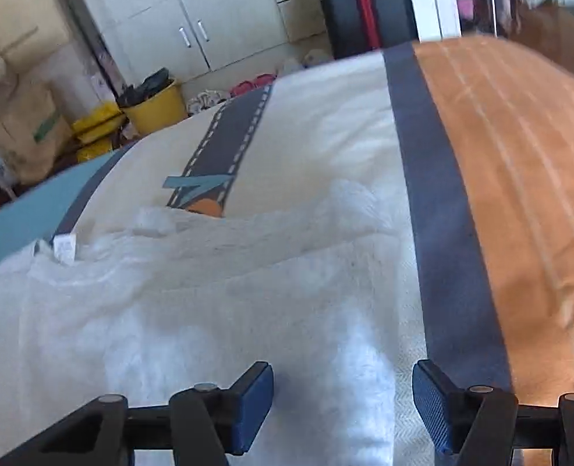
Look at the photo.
The point at x=50, y=121 has a depth from the camera of 1582 mm.
The picture puts the point at x=503, y=458 at a depth of 59 mm.
From where the picture was taken, the point at x=421, y=214 is about 236 mm away.
Taking depth into account, the point at x=421, y=214 and the point at x=503, y=458 are 188 mm apart.
Between the point at x=567, y=244 and the point at x=453, y=164, the one lying at greater depth is the point at x=453, y=164.
